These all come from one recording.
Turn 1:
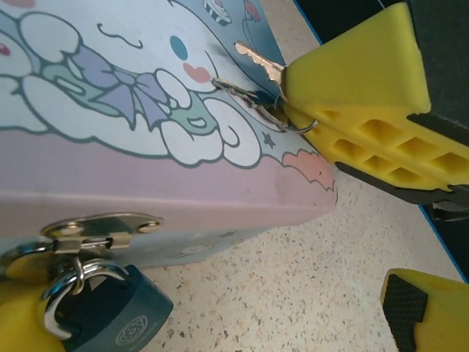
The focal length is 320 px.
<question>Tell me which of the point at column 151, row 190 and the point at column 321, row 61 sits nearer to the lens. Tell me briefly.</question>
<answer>The point at column 151, row 190.</answer>
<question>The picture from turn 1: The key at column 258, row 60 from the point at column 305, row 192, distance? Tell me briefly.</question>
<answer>Straight line: 4.4 cm.</answer>
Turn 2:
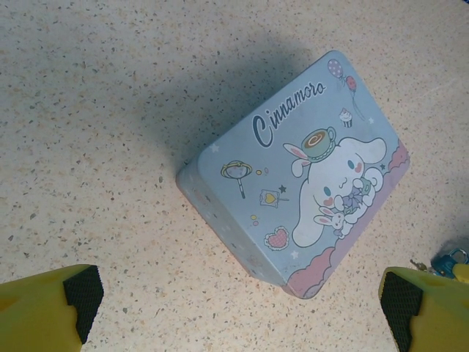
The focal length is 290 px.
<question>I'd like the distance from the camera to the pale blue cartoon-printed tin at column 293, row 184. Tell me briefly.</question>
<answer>Around 20.6 cm.</answer>
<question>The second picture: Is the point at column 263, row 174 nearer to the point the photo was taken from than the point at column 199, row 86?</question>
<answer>Yes</answer>
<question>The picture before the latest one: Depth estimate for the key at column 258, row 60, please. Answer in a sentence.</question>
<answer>The camera is 9.7 cm from the key at column 258, row 60.</answer>
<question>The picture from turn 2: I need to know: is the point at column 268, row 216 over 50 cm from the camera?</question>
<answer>No</answer>
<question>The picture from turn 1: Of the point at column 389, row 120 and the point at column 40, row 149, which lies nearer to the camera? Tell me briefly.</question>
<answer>Closer: the point at column 40, row 149</answer>
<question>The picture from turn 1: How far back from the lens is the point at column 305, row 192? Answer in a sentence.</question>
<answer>The camera is 9.8 cm from the point at column 305, row 192.</answer>
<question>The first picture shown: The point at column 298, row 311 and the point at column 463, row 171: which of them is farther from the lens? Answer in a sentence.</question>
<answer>The point at column 298, row 311 is further away.</answer>
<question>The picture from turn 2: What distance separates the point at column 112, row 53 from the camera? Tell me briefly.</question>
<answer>24.5 cm.</answer>
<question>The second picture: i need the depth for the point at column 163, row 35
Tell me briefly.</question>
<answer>Estimated at 26.6 cm.</answer>
